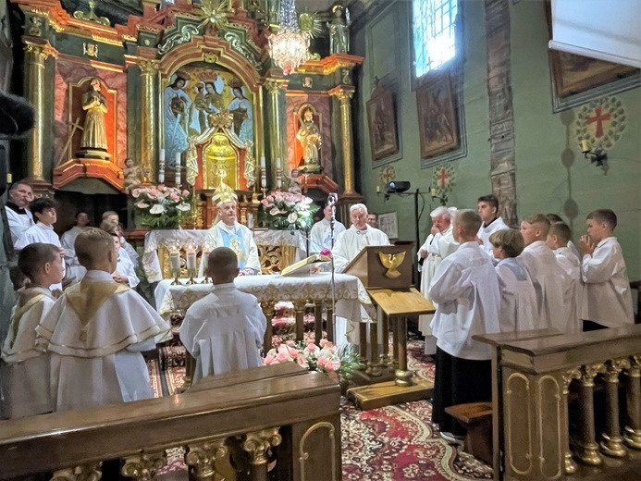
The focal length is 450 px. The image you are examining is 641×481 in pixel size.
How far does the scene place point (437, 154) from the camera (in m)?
8.13

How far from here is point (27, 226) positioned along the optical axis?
5.23 m

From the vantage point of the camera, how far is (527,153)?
632 cm

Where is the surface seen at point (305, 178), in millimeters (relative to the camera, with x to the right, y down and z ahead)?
(-329, -1367, 9938)

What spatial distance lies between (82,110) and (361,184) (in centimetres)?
609

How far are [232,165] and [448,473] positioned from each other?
7.98 metres

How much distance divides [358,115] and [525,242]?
7267 millimetres

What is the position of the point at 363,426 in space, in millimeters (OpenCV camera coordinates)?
(355, 1524, 3656)

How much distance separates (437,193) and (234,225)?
13.3 feet

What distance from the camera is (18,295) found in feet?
7.75

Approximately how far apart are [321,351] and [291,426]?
6.73 ft

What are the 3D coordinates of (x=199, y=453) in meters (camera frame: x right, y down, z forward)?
(-0.41, 0.72, 1.50)

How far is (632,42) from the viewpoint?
4.05 meters

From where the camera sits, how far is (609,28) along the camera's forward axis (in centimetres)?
411

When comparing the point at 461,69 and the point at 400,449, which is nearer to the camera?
the point at 400,449

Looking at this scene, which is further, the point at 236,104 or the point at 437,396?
the point at 236,104

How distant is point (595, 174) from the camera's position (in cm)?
534

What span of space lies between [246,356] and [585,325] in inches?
150

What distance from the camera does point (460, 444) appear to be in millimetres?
3250

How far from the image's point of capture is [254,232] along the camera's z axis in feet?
27.0

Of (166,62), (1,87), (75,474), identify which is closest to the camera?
(75,474)

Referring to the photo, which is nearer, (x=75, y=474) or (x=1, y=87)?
(x=75, y=474)

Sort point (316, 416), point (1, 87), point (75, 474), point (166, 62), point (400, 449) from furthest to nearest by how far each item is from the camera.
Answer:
1. point (166, 62)
2. point (1, 87)
3. point (400, 449)
4. point (316, 416)
5. point (75, 474)
